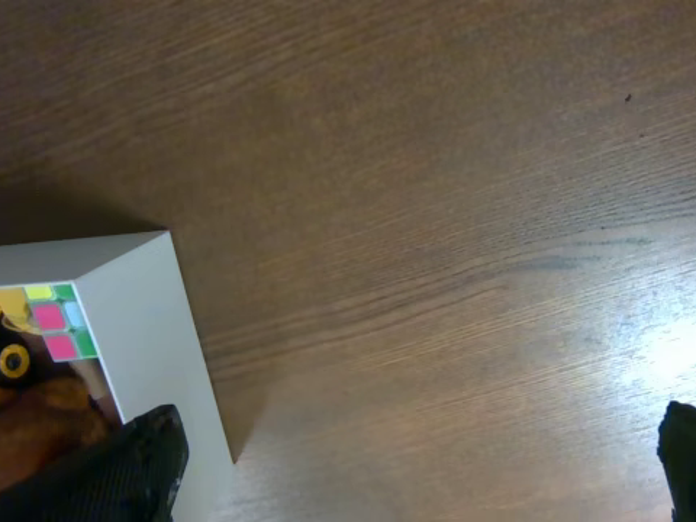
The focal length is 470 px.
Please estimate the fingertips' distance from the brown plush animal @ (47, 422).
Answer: Something like 12.4 inches.
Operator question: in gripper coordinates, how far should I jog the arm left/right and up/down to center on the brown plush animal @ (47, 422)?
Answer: Move the gripper 9.2 inches left and 5.8 inches down.
